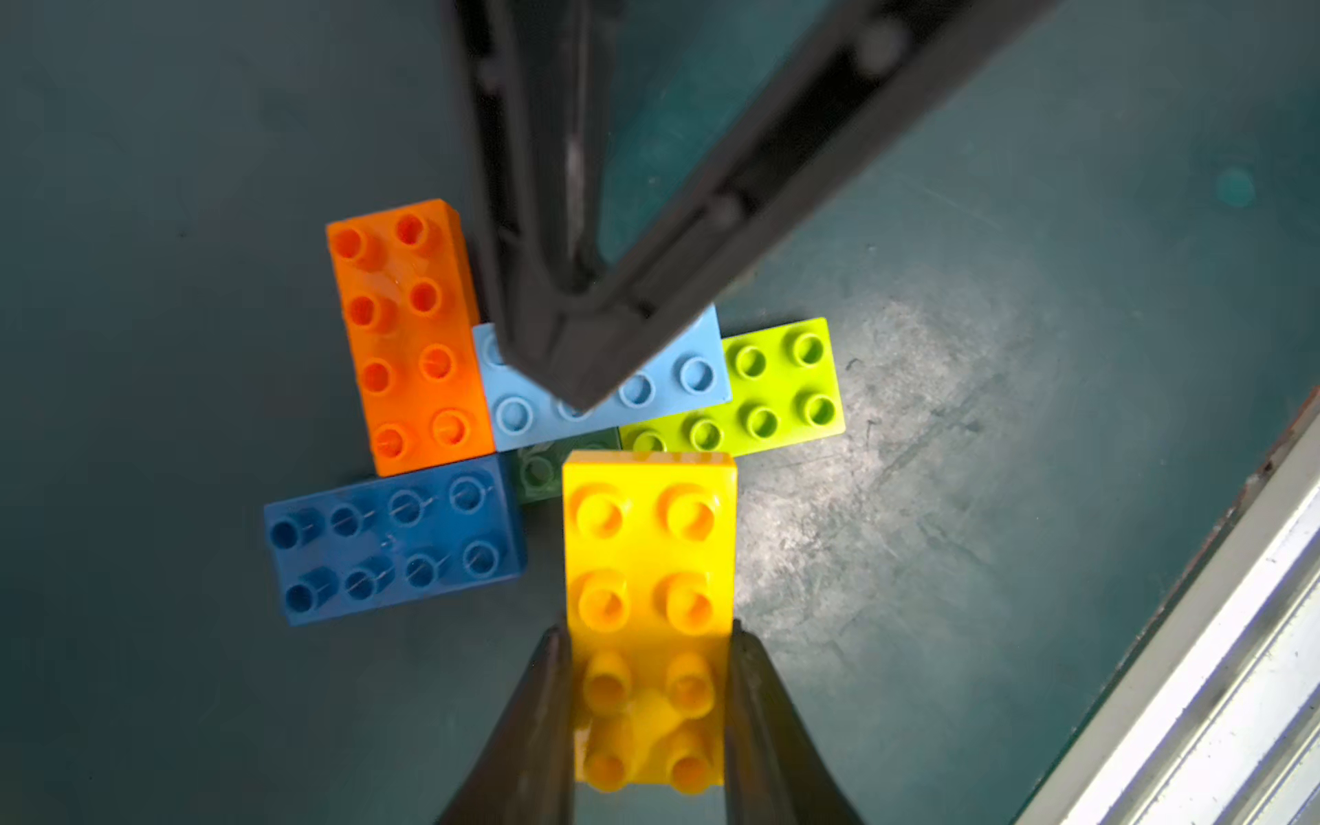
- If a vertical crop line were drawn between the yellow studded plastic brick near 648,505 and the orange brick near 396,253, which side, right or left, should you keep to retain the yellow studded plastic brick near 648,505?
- Right.
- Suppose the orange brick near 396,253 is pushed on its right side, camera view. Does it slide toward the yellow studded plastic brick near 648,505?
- No.
